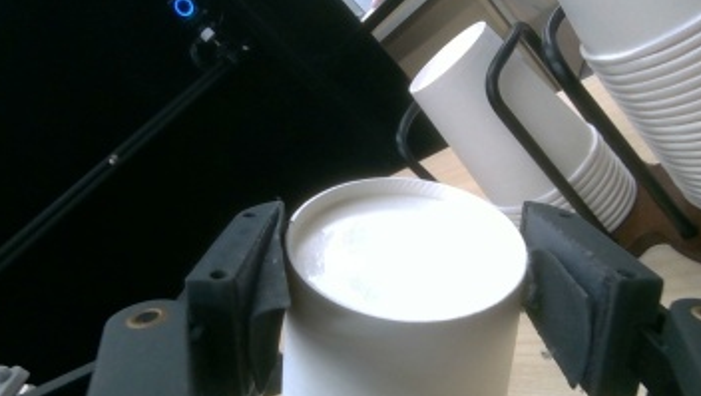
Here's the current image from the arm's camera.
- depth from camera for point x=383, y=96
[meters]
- The depth is 1.526 meters.
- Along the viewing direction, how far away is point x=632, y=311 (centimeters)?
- Around 6.8 centimeters.
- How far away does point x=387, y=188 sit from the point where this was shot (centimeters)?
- Close to 12.3 centimeters.
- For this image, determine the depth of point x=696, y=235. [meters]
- That's 0.200 meters.
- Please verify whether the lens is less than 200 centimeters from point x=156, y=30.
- Yes
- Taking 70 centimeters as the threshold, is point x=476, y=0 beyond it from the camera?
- Yes
